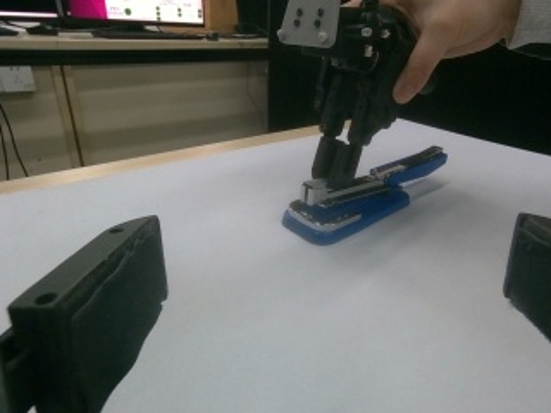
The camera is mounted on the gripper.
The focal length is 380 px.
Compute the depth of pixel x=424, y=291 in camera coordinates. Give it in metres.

Somewhere near 0.25 metres.

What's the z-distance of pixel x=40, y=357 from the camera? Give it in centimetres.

That's 6 centimetres.

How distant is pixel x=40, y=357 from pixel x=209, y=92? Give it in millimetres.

I get 1317 millimetres.

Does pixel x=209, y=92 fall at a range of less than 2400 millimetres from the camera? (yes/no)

yes

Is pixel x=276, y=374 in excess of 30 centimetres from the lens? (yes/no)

no

